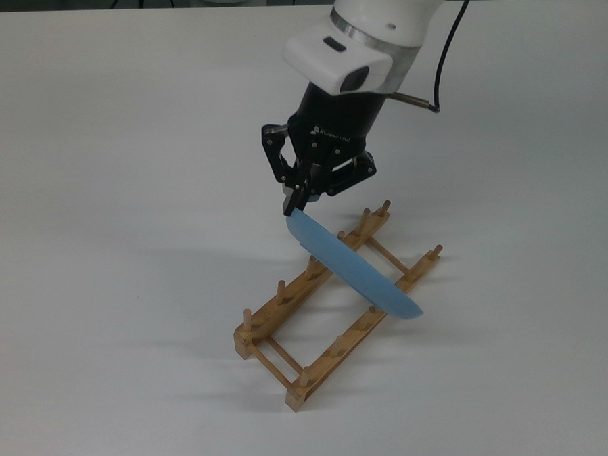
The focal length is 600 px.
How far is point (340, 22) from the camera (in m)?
0.52
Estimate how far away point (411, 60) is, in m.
0.53
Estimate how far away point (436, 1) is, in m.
0.50
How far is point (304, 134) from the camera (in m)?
0.60
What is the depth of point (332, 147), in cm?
60.8
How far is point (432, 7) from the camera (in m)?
0.50
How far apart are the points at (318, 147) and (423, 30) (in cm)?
14.8
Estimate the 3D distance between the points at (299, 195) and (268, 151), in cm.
7.7
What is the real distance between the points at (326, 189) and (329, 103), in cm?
11.4
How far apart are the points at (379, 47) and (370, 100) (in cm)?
5.5
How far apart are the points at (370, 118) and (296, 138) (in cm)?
7.8
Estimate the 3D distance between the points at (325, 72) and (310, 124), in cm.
10.7
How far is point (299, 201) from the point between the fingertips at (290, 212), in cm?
2.3
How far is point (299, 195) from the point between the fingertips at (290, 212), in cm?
2.4
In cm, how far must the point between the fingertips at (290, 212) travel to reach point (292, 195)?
3.1
